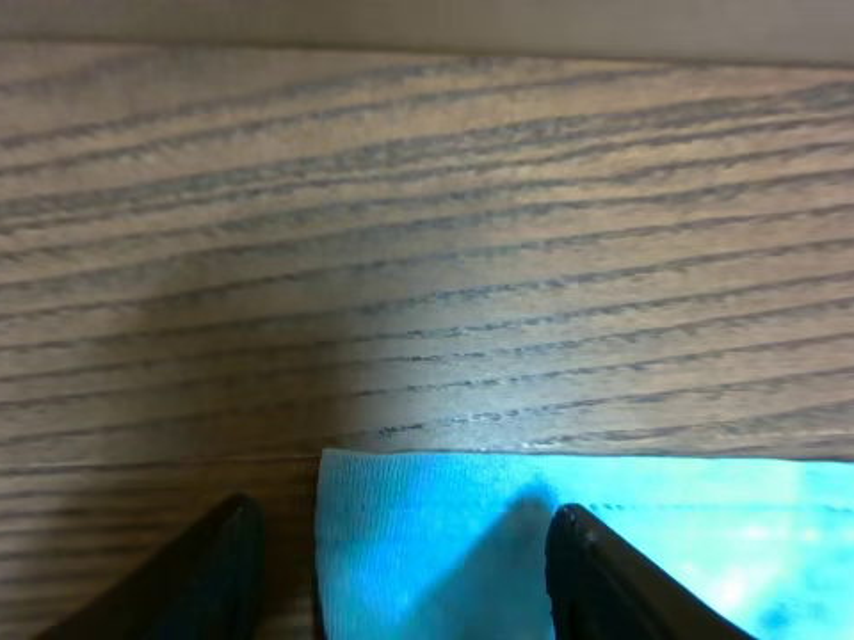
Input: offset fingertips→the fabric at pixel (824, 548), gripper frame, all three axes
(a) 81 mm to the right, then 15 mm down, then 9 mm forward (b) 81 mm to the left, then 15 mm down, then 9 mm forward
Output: (a) 81 mm to the right, then 15 mm down, then 9 mm forward
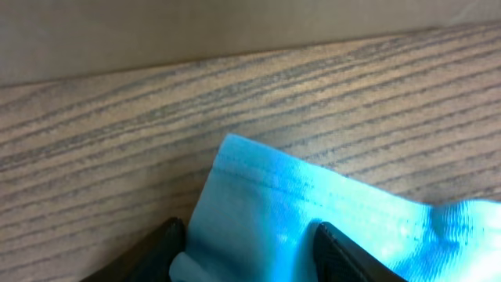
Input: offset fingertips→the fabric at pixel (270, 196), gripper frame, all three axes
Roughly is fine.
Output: 8 mm to the right, then 10 mm up, then 9 mm forward.
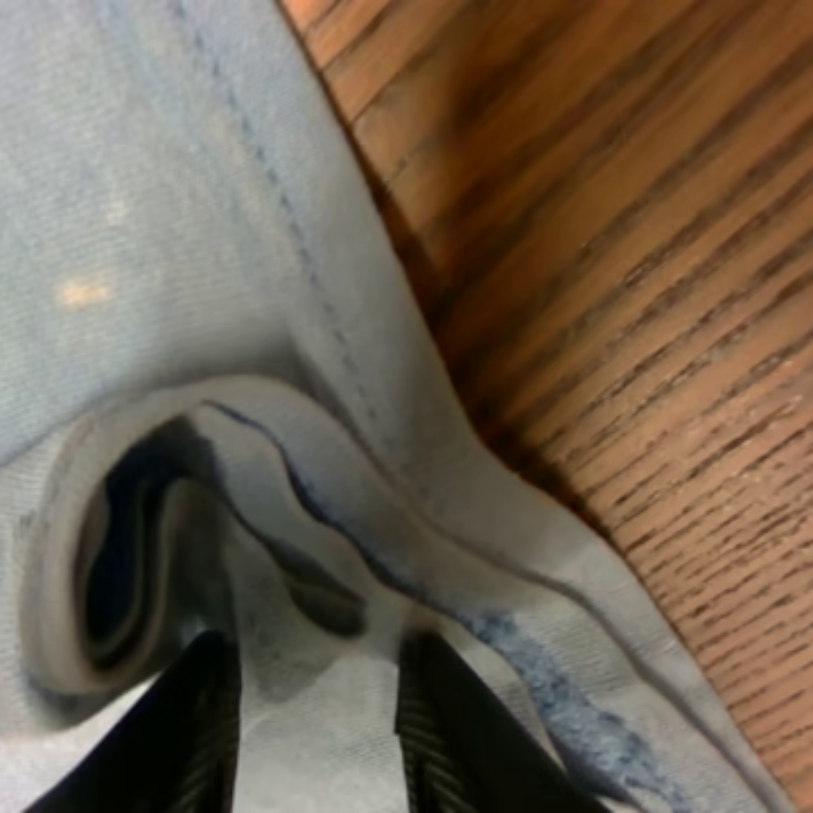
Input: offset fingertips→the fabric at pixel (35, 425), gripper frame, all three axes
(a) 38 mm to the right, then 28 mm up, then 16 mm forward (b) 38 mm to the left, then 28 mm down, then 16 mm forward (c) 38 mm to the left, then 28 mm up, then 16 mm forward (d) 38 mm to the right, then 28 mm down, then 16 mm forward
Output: (c) 38 mm to the left, then 28 mm up, then 16 mm forward
